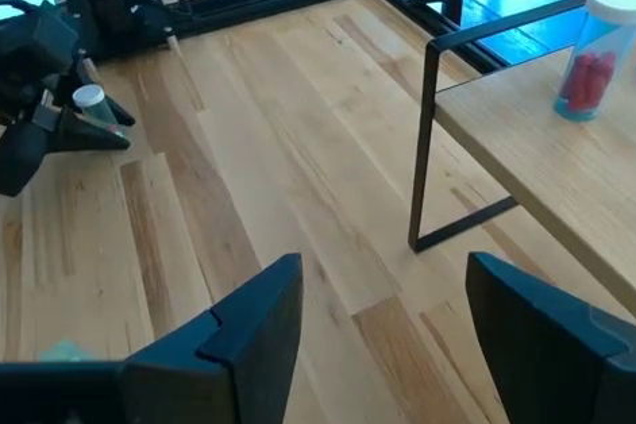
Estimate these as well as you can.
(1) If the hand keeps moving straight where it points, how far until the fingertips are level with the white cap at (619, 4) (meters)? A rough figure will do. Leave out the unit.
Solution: 0.11
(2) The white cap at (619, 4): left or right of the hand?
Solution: right
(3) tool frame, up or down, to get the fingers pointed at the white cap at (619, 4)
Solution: up
